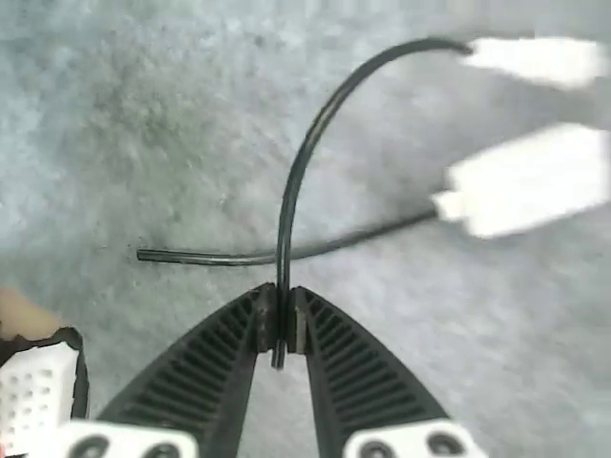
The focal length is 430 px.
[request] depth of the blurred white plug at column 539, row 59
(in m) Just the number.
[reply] 0.154
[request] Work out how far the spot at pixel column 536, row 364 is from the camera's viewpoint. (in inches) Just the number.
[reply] 8.3
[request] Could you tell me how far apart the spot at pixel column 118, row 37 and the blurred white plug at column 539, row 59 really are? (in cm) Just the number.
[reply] 14.9
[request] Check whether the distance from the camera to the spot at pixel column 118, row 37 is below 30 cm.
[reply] yes
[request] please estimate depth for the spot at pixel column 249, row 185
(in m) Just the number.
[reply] 0.175
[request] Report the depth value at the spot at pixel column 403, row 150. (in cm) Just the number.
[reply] 16.9
